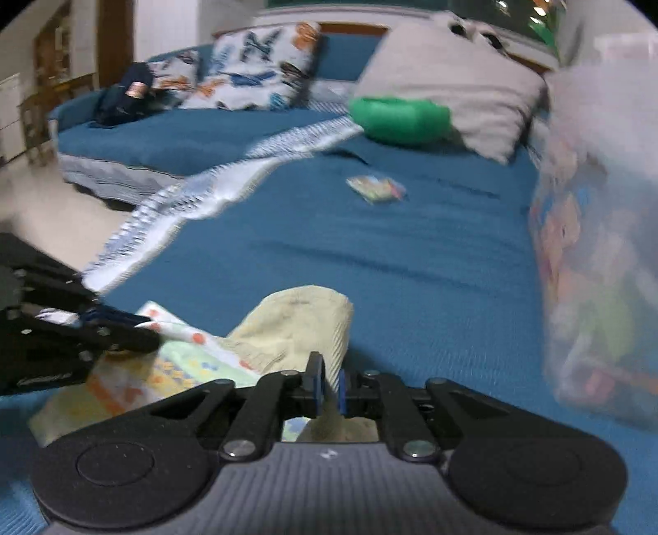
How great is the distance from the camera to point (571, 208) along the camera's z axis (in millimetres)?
224

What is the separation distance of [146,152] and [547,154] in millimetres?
1060

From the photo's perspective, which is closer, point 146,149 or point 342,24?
point 146,149

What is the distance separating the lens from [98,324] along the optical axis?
0.481 feet

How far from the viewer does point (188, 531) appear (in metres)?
0.03

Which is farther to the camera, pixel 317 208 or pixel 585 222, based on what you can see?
pixel 317 208

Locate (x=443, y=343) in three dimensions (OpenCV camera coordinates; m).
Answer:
(0.091, 0.045, 0.227)

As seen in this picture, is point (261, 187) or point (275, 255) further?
point (261, 187)

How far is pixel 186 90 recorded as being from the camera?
129.4 cm

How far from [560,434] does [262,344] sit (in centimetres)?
16.6

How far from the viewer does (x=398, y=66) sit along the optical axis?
32.13 inches

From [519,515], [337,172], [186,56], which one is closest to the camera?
[519,515]

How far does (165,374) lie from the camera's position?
17.6 cm

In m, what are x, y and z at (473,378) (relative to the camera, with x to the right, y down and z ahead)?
(0.107, 0.069, 0.202)

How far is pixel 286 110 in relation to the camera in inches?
42.57

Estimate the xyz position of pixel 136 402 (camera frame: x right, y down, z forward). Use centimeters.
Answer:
(-12.5, 7.6, 15.9)

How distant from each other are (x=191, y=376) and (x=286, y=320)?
0.237 feet

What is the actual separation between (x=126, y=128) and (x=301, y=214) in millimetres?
1170

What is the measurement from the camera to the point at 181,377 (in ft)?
0.57

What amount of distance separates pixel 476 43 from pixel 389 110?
64.4 cm

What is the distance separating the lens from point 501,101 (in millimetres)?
688

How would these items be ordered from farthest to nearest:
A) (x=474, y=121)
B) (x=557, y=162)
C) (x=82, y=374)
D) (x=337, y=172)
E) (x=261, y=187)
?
(x=474, y=121)
(x=337, y=172)
(x=261, y=187)
(x=557, y=162)
(x=82, y=374)

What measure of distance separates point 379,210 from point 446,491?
1.204 feet
